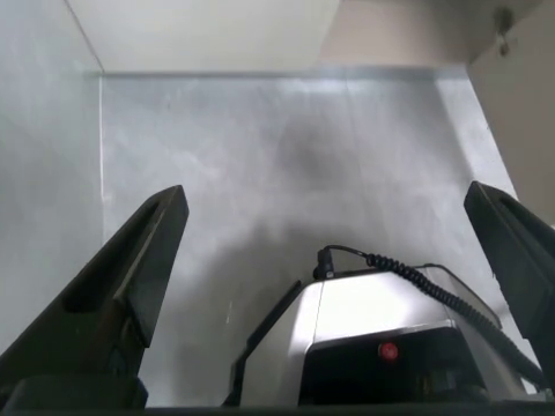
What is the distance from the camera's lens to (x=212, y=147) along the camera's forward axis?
84.6 centimetres

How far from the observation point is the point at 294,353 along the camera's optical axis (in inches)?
21.77

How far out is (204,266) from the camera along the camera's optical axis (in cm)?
81.6

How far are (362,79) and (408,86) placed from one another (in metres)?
0.131

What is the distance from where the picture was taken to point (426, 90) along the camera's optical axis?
963mm

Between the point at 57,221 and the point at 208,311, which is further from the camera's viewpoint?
the point at 208,311

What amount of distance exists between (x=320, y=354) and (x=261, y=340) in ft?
0.299

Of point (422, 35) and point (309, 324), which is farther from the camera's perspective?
point (422, 35)

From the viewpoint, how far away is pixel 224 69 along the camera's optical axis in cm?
78.1

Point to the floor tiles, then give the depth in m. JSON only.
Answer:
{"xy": [278, 138], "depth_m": 0.876}

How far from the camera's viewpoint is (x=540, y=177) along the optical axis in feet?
2.374

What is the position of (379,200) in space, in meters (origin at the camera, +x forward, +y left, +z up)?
(0.905, -0.251, 0.018)

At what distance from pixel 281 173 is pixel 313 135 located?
12.4 centimetres

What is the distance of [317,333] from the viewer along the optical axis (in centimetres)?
56.0

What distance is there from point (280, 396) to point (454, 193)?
0.685 m

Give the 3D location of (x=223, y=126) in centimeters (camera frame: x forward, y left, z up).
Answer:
(85.6, 11.8, 18.2)

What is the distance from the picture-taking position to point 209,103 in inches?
33.75
